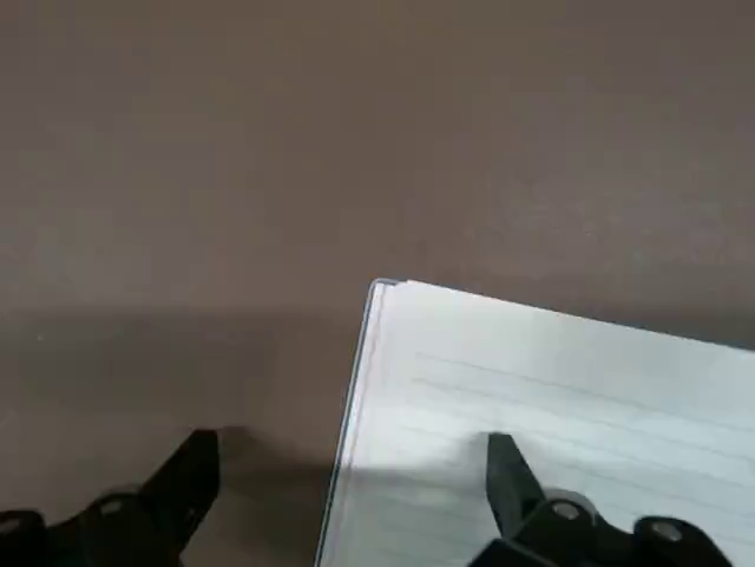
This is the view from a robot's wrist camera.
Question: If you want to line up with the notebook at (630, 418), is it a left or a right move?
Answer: right

